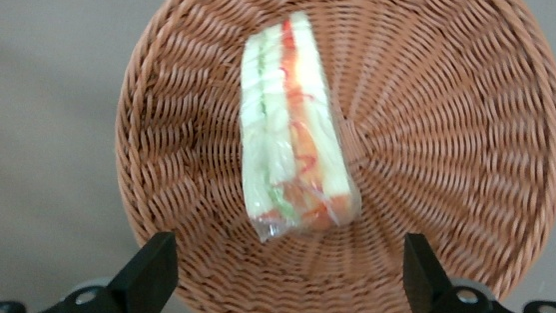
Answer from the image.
- How far do I need to slide sideways to line up with the round woven basket near 449,99?
- right: 107 millimeters
- How far ahead of the fingertips is the round woven basket near 449,99, measured along the gripper's pointing direction?
- 130 millimeters
- Along the gripper's own up/down axis, how far is the round woven basket near 449,99 from the gripper's pointing line?
- up: 43 millimeters
